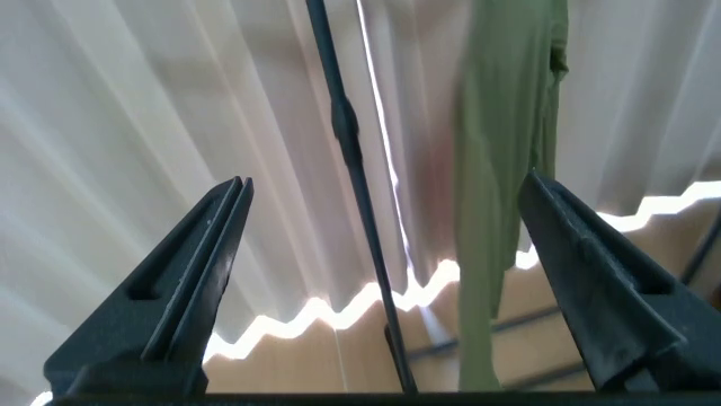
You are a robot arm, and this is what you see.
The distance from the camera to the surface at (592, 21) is 73.8 centimetres.
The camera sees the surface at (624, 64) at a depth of 79.9 centimetres.
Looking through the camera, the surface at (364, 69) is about 74.4 centimetres away.
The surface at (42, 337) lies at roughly 99.9 centimetres from the camera.
